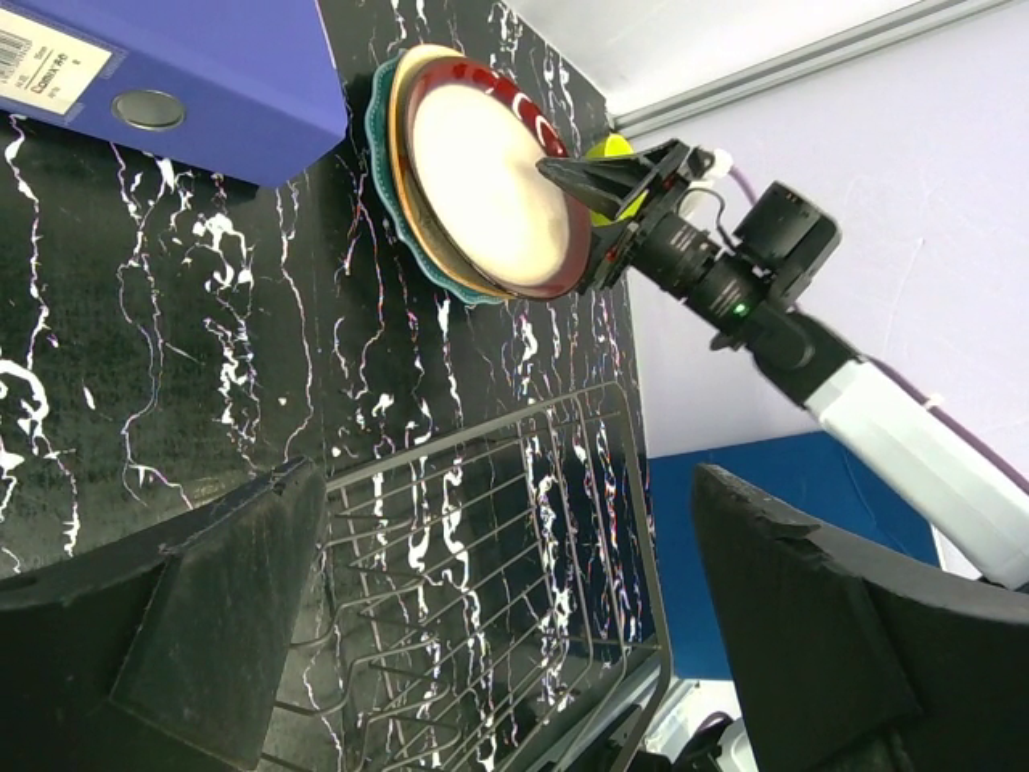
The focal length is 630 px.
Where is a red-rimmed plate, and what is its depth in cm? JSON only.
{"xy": [476, 135], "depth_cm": 50.9}
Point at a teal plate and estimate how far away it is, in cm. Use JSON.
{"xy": [377, 132], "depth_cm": 42.2}
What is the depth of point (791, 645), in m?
0.097
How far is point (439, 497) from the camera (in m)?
0.469
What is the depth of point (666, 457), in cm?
79.8
